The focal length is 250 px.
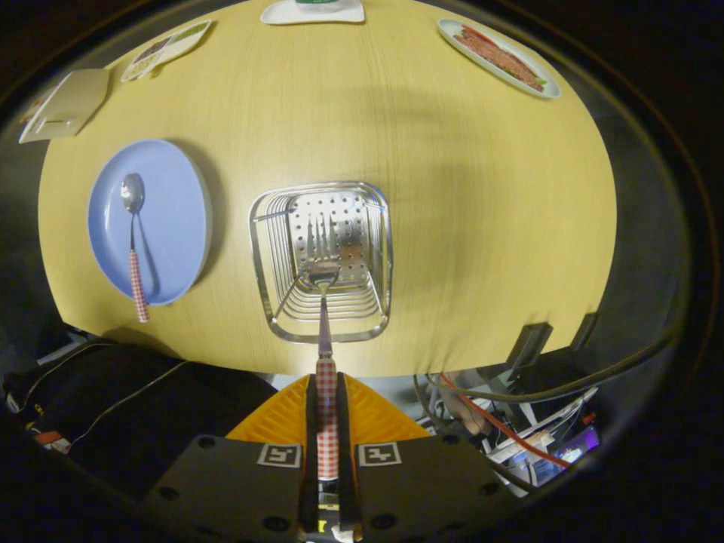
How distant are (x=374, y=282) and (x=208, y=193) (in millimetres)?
189

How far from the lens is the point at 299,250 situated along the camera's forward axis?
22.7 centimetres

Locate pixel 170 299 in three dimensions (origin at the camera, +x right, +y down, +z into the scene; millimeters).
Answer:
(-201, 33, 204)

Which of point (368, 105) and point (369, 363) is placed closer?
point (368, 105)

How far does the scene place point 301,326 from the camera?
253 millimetres

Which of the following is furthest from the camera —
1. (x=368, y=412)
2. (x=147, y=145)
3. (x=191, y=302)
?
(x=191, y=302)

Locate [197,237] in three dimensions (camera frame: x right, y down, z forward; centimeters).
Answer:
(-16.2, -4.2, 20.5)

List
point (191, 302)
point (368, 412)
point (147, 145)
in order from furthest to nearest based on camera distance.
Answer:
point (191, 302) → point (147, 145) → point (368, 412)

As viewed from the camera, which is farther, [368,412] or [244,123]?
[244,123]

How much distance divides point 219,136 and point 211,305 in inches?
8.47

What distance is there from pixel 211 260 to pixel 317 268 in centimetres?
11.7

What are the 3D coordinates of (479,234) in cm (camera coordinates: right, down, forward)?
(12.0, -4.3, 22.9)

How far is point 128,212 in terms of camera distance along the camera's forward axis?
0.617 feet

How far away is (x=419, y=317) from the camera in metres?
0.252

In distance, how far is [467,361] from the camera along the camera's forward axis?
273mm

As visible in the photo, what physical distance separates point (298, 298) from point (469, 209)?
0.657 ft

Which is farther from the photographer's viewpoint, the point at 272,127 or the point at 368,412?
the point at 272,127

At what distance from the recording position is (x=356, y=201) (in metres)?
0.215

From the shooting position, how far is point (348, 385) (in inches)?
4.80

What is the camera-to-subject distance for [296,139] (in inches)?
7.63

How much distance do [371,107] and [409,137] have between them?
0.164 feet

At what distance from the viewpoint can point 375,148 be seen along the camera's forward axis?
0.201 m

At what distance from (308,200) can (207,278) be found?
14.7 centimetres
